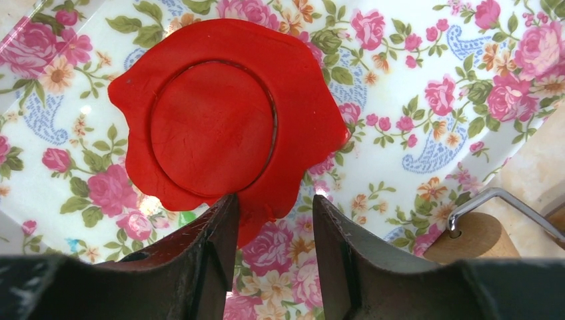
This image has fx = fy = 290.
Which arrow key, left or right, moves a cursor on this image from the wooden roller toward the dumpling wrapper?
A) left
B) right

A

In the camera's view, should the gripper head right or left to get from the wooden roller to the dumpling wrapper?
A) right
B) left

B

